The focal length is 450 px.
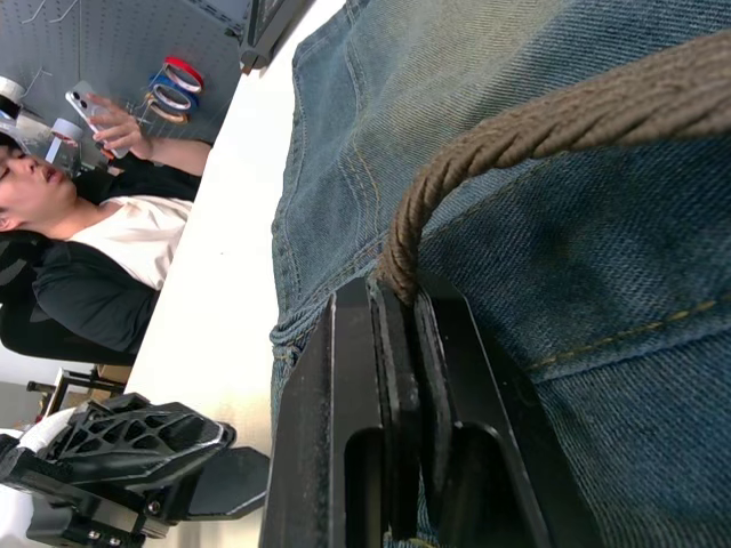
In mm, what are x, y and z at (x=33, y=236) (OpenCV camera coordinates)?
(-695, -63, 913)

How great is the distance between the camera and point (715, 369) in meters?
0.066

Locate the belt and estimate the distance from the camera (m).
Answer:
[514, 130], 0.064 m

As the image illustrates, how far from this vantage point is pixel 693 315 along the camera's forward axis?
0.228 ft

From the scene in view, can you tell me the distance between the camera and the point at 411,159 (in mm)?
143

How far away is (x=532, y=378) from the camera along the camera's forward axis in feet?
0.272

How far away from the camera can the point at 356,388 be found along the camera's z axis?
0.199ft

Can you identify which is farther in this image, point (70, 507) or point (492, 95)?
point (70, 507)

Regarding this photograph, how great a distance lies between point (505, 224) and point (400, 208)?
31 mm

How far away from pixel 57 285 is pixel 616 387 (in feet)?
3.425

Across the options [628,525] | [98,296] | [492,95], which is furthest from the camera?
[98,296]

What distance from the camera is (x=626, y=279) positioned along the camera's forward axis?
0.077m

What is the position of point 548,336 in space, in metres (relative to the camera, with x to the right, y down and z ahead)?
(0.035, 0.013, 0.084)

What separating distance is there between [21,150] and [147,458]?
0.987 metres

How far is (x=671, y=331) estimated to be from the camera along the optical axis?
71 millimetres

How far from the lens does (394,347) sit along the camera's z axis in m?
0.067

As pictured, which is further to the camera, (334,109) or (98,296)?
(98,296)
